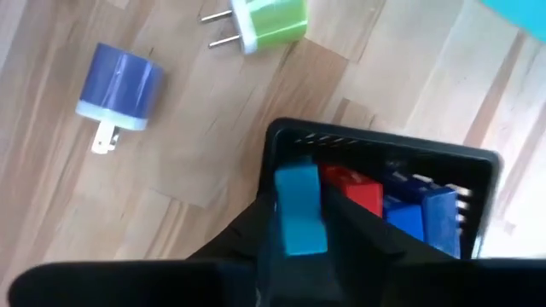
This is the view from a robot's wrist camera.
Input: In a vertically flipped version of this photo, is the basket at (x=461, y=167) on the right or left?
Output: right
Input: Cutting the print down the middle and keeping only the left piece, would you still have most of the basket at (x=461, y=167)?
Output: no
